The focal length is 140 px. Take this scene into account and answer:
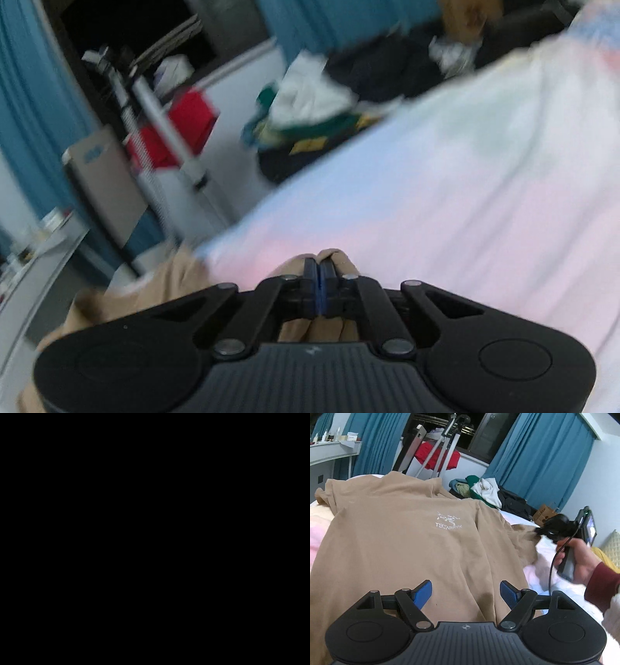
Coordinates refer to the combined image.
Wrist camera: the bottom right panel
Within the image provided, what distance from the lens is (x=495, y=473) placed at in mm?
1444

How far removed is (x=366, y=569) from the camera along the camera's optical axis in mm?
141

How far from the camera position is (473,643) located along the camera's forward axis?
0.161ft

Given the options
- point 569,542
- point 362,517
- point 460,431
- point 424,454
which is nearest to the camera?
point 362,517

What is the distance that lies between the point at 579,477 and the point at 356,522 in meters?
2.39

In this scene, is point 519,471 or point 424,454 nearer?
point 424,454

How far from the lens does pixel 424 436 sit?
0.89m

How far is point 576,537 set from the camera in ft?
0.84

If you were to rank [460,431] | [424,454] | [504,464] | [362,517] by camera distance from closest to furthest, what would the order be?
[362,517]
[460,431]
[424,454]
[504,464]

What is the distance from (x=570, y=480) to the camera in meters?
1.49

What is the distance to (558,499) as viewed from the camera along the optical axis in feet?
5.44

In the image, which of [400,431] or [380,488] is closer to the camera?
[380,488]

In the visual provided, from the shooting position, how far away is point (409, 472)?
1.34 metres

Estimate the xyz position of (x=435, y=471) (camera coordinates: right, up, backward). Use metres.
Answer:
(-0.275, 0.663, -1.128)

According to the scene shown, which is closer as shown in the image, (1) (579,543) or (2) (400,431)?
(1) (579,543)

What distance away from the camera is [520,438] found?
3.916 ft

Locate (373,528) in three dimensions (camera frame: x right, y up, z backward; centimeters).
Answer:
(-15.0, 3.0, -19.6)

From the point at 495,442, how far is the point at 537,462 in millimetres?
588

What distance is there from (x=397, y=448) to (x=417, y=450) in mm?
519

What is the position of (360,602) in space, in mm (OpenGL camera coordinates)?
(-67, -35, -67)

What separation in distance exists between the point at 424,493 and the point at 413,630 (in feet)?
1.18

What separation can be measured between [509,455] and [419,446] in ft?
3.11

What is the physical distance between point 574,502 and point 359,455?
2896 mm
